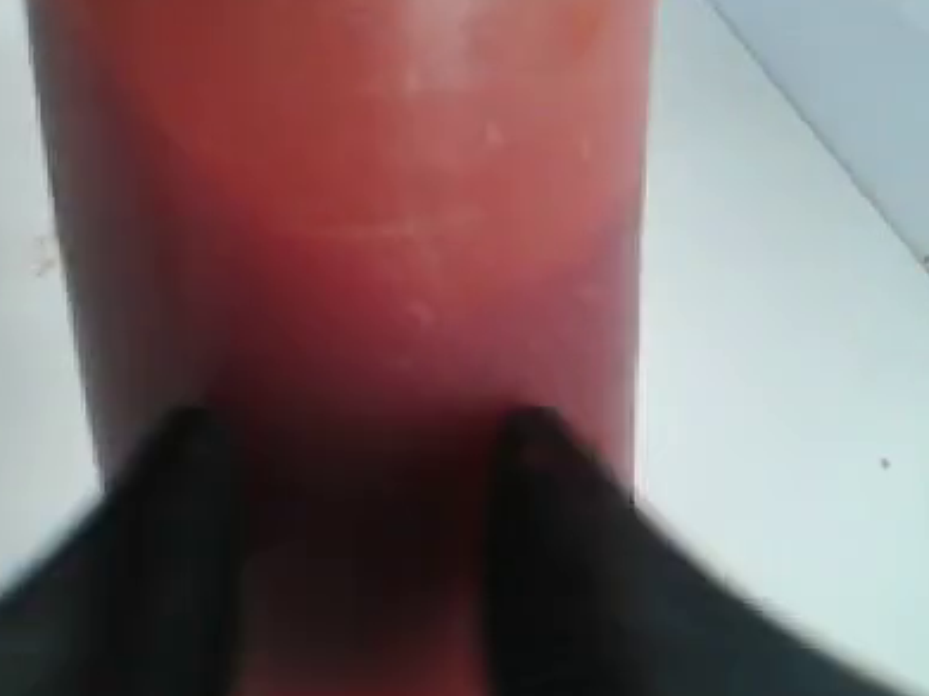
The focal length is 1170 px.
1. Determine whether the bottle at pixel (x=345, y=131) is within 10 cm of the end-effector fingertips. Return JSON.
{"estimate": true}
